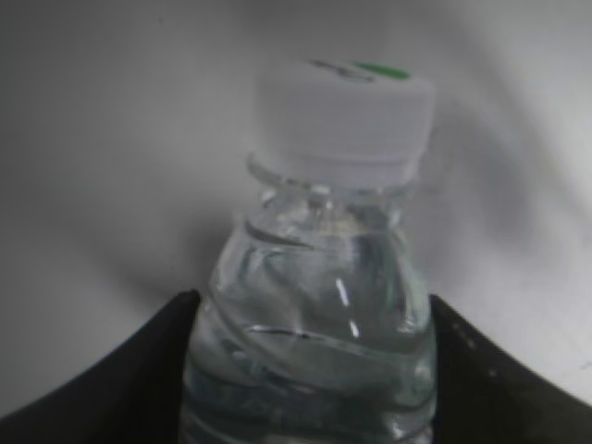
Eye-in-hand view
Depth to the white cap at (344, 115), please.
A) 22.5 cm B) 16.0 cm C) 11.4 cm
C
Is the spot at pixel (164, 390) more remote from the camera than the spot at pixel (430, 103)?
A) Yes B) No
B
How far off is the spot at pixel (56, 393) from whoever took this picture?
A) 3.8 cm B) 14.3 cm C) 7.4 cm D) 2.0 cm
C
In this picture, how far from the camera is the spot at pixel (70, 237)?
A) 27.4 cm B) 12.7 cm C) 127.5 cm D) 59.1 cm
B
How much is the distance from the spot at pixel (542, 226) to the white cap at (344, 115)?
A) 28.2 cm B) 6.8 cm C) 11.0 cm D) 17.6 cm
B
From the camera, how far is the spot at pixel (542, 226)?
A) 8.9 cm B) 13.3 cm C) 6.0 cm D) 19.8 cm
B
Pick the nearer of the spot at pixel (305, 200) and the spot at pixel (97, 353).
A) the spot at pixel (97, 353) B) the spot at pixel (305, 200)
B
